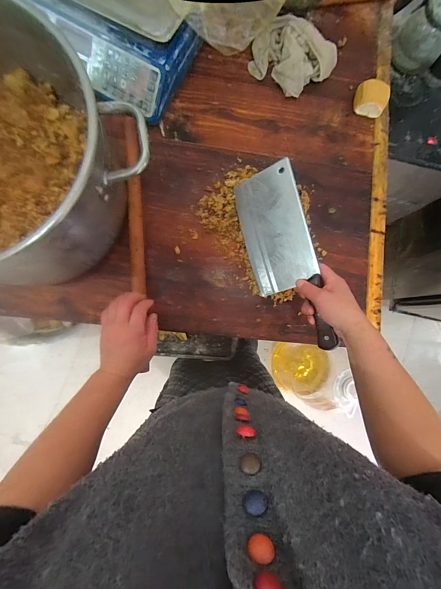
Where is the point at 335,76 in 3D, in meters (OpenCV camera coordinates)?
(0.252, -0.479, 0.569)

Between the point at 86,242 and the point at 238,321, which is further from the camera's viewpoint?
the point at 238,321

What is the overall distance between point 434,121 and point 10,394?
165.5 cm

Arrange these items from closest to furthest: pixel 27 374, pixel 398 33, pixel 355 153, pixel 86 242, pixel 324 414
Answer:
pixel 86 242 → pixel 355 153 → pixel 398 33 → pixel 324 414 → pixel 27 374

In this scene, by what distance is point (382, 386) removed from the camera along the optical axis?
324 mm

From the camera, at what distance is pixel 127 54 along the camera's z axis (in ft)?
1.492

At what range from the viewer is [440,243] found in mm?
1007

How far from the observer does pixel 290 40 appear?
1.712 feet

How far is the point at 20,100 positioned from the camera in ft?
1.333

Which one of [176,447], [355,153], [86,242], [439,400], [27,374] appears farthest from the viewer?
[439,400]

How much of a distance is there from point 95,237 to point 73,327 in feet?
2.233

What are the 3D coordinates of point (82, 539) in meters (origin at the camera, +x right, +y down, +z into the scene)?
(-0.076, 0.133, 0.141)

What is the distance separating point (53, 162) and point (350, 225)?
55.7 cm

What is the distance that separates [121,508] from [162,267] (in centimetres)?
39.5

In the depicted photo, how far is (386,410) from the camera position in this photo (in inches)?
12.44

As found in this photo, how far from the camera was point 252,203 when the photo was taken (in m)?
0.478

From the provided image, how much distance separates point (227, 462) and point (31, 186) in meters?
0.442

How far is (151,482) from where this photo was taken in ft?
0.557

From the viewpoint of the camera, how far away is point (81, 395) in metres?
0.351

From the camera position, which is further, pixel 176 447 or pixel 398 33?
pixel 398 33

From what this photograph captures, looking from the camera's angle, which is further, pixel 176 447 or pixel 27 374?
pixel 27 374

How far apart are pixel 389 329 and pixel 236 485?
1.470 meters

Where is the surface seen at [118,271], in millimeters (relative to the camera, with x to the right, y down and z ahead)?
(-196, -43, 498)
